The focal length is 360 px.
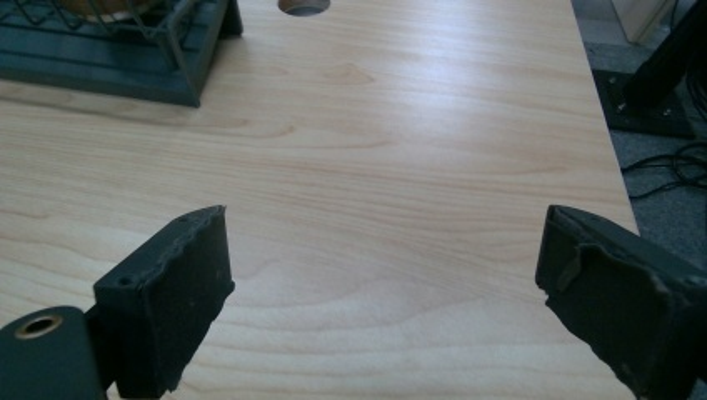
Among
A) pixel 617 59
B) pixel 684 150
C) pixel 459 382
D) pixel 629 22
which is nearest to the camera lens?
pixel 459 382

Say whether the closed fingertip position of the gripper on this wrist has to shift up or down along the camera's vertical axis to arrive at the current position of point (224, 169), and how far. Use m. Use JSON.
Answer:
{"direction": "up", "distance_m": 0.026}

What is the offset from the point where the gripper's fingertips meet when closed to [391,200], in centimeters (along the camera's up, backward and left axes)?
(0.6, -10.3, -1.4)

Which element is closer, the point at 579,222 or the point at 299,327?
the point at 579,222

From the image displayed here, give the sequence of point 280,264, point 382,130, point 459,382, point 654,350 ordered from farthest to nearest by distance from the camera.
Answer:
point 382,130 > point 280,264 > point 459,382 > point 654,350

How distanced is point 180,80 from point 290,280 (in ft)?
0.54

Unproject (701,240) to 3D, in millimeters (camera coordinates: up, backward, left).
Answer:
(-110, -961, -928)

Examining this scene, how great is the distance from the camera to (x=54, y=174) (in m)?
0.22

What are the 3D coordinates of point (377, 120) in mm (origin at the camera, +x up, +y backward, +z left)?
(55, -253, -17)

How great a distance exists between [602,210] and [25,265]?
32.3 centimetres

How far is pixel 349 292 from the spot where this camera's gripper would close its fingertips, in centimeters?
8.3

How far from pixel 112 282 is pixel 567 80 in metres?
0.32

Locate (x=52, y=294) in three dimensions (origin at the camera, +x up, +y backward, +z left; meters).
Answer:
(-0.048, -0.182, 0.152)

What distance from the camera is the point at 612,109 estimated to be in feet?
4.04

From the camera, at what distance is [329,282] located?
7.35 inches

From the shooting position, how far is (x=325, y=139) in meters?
0.24

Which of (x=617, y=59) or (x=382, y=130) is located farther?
(x=617, y=59)

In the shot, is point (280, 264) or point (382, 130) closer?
point (280, 264)

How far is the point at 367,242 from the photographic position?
0.656 ft

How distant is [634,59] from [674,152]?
51.4 centimetres

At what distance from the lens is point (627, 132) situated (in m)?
1.19

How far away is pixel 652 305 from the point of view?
61 mm

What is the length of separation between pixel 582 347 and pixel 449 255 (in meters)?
0.07

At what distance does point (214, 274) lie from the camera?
85mm

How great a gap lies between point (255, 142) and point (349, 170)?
66mm

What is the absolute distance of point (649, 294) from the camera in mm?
61

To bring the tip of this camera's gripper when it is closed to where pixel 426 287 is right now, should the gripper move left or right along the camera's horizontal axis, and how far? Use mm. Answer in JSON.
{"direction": "right", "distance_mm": 29}
